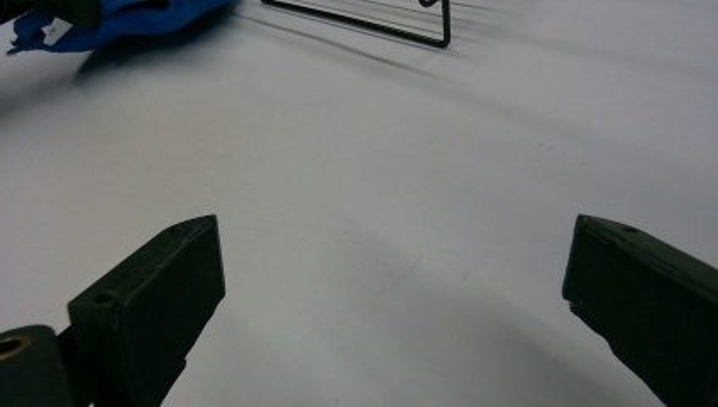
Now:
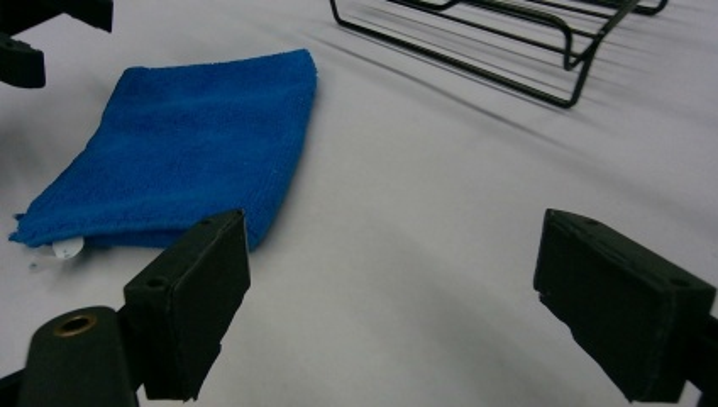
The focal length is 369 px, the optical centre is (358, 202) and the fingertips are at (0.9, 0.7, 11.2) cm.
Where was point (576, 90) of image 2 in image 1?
[446, 31]
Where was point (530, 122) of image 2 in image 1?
[412, 62]
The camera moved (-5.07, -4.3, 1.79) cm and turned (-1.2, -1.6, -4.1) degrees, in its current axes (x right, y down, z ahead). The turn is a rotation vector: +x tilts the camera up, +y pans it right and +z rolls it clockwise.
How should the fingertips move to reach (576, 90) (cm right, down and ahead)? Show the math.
Match in image 1: (446, 31)
Lens distortion: small
Without the rotation = (446, 31) rotated by (1.2, 1.6, 4.1) degrees = (470, 27)
Parallax in x = 470 - 576 = -106 px
Pixels from centre = 470 - 358 = 112 px
Depth = (focal length × move right - pixels from centre × move ahead) / parallax = (369 × (-5.07) - 112 × 1.79) / (-106) = (-1870.83 - 200.48) / (-106) = -2071.31 / (-106) = 19.5 cm
Right of the camera = (x - centre x) × depth / focal length = (576 - 358) × 19.5 / 369 = 11.5 cm
Down from the camera = (y - centre y) × depth / focal length = (90 - 202) × 19.5 / 369 = -5.9 cm
From the fingertips = (right, down, depth) - fingertips = (11.5, -5.9, 19.5) - (0.9, 0.7, 11.2) = (10.6, -6.6, 8.3) cm
Between the fingers? no
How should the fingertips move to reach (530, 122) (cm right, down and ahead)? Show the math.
Match in image 1: (412, 62)
Lens distortion: small
Without the rotation = (412, 62) rotated by (1.2, 1.6, 4.1) degrees = (433, 57)
Parallax in x = 433 - 530 = -97 px
Pixels from centre = 433 - 358 = 75 px
Depth = (focal length × move right - pixels from centre × move ahead) / parallax = (369 × (-5.07) - 75 × 1.79) / (-97) = (-1870.83 - 134.25) / (-97) = -2005.08 / (-97) = 20.7 cm
Right of the camera = (x - centre x) × depth / focal length = (530 - 358) × 20.7 / 369 = 9.6 cm
Down from the camera = (y - centre y) × depth / focal length = (122 - 202) × 20.7 / 369 = -4.5 cm
From the fingertips = (right, down, depth) - fingertips = (9.6, -4.5, 20.7) - (0.9, 0.7, 11.2) = (8.7, -5.2, 9.5) cm
Between the fingers? no
